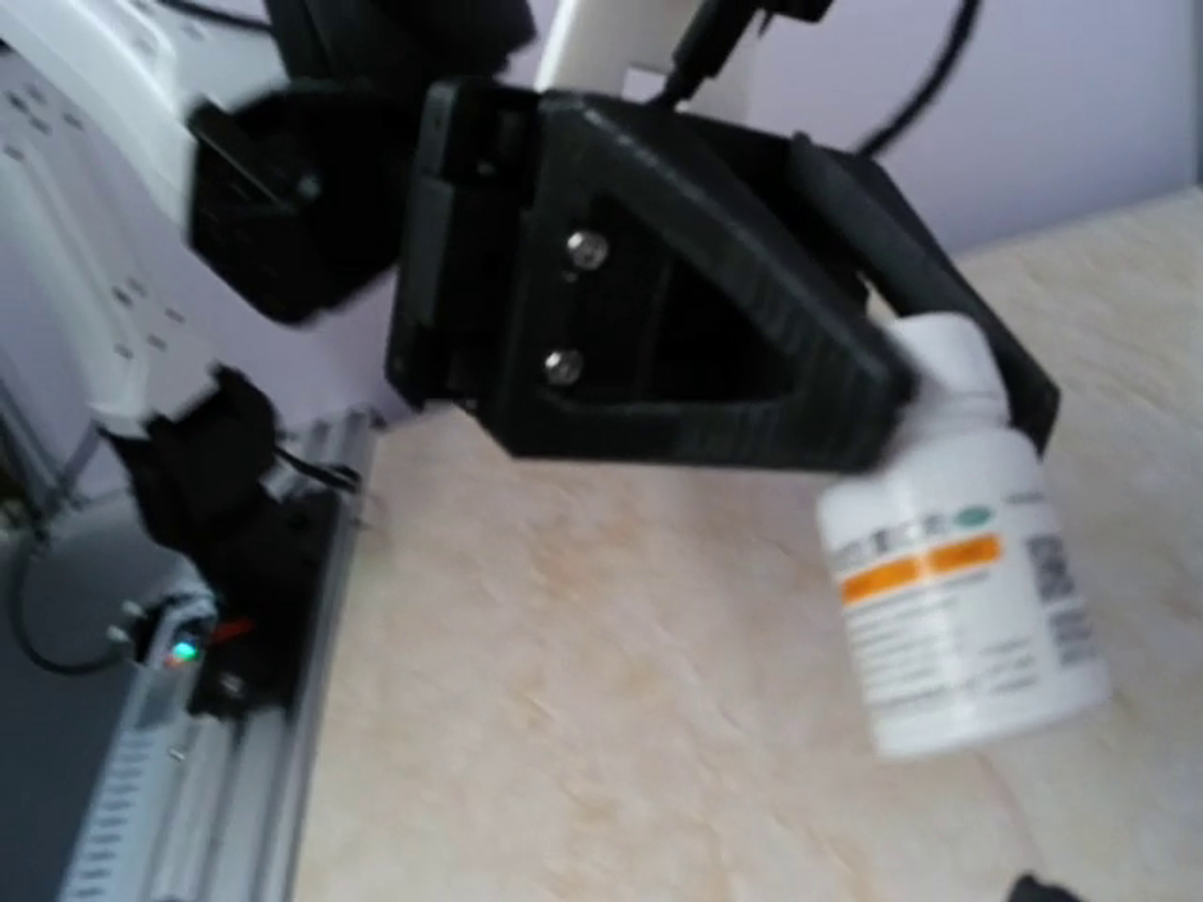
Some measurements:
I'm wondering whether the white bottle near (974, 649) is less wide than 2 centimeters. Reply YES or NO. NO.
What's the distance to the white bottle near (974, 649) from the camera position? 4.5 inches, roughly.
